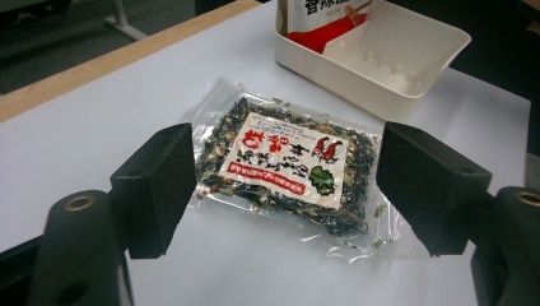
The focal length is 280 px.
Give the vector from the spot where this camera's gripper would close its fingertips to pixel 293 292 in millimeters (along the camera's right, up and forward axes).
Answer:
(14, -115, 111)

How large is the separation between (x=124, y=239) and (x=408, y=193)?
8.5 cm

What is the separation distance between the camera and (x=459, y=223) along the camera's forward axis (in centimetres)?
7.7

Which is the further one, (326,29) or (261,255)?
(326,29)

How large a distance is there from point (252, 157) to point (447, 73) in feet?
1.312

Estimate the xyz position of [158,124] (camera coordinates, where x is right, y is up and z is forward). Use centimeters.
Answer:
(-12.9, 3.4, 32.0)

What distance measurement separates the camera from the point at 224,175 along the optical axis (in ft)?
0.876

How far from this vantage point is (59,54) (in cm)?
146.6

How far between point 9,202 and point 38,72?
1506 mm

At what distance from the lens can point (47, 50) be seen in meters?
1.475

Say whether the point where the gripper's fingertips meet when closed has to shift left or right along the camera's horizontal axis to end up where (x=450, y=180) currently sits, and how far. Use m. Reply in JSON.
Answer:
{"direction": "right", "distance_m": 0.044}

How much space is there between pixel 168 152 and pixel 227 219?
0.179 m

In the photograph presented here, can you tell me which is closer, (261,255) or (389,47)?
(261,255)

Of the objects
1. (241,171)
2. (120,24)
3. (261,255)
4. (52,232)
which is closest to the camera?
(52,232)

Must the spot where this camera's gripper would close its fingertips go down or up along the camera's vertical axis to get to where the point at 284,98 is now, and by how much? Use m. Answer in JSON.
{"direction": "up", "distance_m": 0.069}

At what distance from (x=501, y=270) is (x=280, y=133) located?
0.258 metres

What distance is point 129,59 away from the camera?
0.418 metres

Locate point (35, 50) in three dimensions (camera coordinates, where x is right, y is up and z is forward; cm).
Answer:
(-125.3, 54.9, 146.2)

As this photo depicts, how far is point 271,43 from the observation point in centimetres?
46.9

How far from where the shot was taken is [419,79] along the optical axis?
0.410 m

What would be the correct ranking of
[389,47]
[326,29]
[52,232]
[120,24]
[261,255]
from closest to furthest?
[52,232]
[261,255]
[326,29]
[389,47]
[120,24]

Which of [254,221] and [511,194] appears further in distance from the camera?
[254,221]

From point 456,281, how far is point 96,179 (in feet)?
1.129

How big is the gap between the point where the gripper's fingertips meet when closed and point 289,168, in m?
0.172

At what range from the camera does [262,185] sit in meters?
0.260

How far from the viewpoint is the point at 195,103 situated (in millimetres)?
348

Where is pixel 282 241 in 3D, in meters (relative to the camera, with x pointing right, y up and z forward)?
(0.011, -0.078, 0.245)
